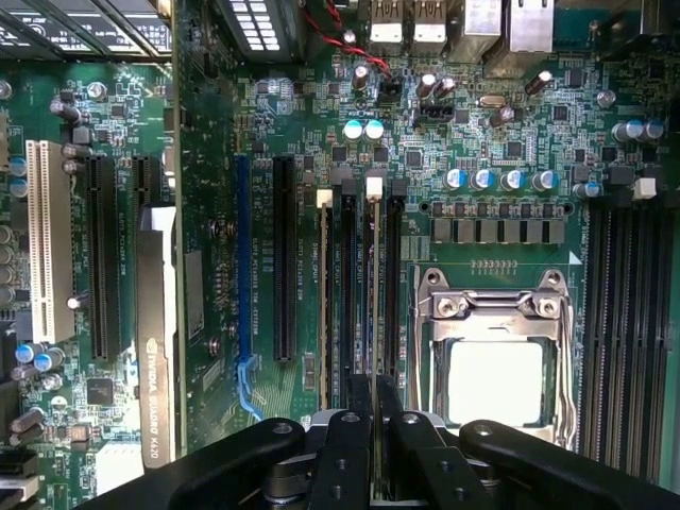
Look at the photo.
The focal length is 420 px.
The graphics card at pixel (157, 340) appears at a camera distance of 12.2 cm.
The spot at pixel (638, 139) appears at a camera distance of 18.8 cm.
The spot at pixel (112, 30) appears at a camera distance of 18.5 cm.
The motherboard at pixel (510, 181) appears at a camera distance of 18.2 cm.
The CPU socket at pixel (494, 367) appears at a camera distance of 18.9 cm.
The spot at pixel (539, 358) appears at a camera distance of 19.0 cm.
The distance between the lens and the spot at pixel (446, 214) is 19.1 cm.
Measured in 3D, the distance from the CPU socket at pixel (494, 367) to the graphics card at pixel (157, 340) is 14.3 cm.
